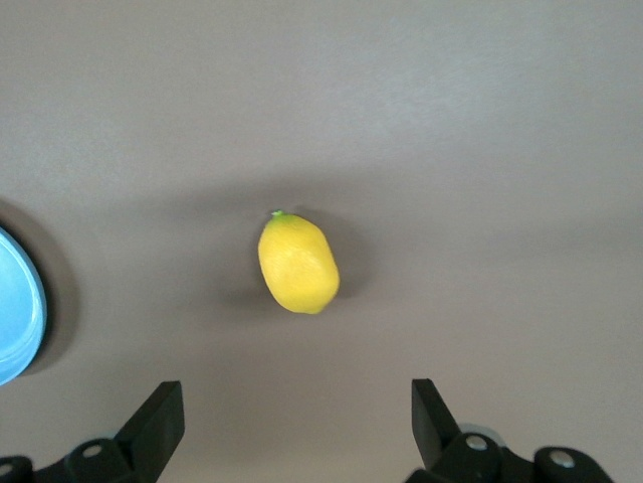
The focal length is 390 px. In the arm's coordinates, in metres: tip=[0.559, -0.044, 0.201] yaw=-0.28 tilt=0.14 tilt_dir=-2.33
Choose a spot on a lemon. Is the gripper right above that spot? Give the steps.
Lemon: pixel (299, 271)
Where the gripper would land: (320, 273)
Offset right in the picture: about -0.016 m
Offset up in the picture: about 0.003 m
Picture right, in the arm's axes = (cos(yaw), sin(yaw)) = (cos(-0.28), sin(-0.28)) = (0.961, -0.276)
Picture up, in the arm's axes = (-sin(yaw), cos(yaw)) = (0.276, 0.961)
Move = offset right * picture right + offset up * picture up = -0.016 * (0.961, -0.276) + 0.003 * (0.276, 0.961) = (-0.015, 0.007) m
New position = tip + move = (0.559, -0.044) + (-0.015, 0.007) = (0.544, -0.037) m
Length of the move = sqrt((-0.015)^2 + 0.007^2) = 0.017 m
Lined up (within 0.02 m)? 0.017 < 0.02, so yes
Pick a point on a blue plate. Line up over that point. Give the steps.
Blue plate: pixel (23, 304)
Where the gripper would land: (320, 273)
Offset right in the picture: about -0.291 m
Offset up in the picture: about -0.045 m
Picture right, in the arm's axes = (cos(yaw), sin(yaw)) = (cos(-0.28), sin(-0.28)) = (0.961, -0.276)
Picture up, in the arm's axes = (-sin(yaw), cos(yaw)) = (0.276, 0.961)
Move = offset right * picture right + offset up * picture up = -0.291 * (0.961, -0.276) + (-0.045) * (0.276, 0.961) = (-0.292, 0.037) m
New position = tip + move = (0.559, -0.044) + (-0.292, 0.037) = (0.267, -0.007) m
Length of the move = sqrt((-0.292)^2 + 0.037^2) = 0.294 m
Lined up before the move (within 0.02 m)? 0.294 >= 0.02, so no
